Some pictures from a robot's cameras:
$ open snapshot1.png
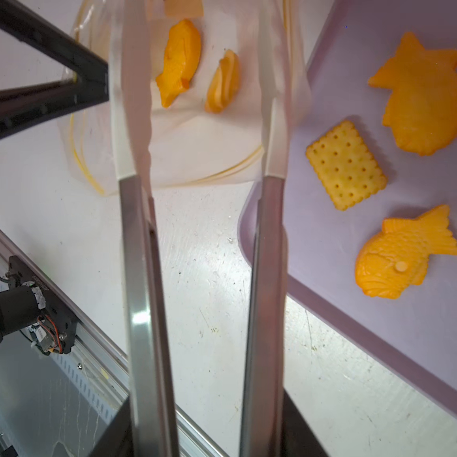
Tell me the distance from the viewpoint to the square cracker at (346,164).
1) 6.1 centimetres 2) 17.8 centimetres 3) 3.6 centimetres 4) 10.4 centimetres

2)

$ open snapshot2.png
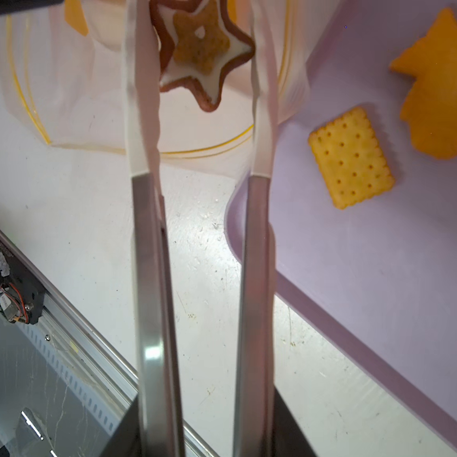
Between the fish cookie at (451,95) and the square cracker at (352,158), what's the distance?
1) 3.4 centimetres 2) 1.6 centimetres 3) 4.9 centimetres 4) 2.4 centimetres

3)

